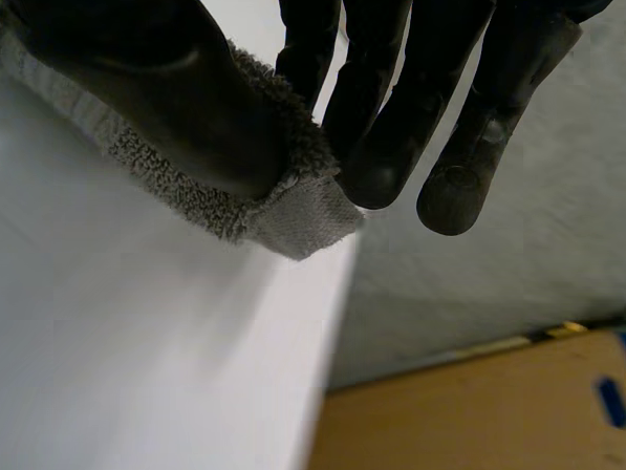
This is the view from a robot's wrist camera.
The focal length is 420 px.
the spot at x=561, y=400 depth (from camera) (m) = 0.747
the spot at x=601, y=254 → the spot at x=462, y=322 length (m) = 0.290
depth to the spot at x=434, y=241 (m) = 0.745
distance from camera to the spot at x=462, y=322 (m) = 0.870
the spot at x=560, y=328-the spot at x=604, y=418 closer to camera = spot at x=604, y=418
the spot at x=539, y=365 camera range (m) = 0.810
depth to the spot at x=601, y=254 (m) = 0.701
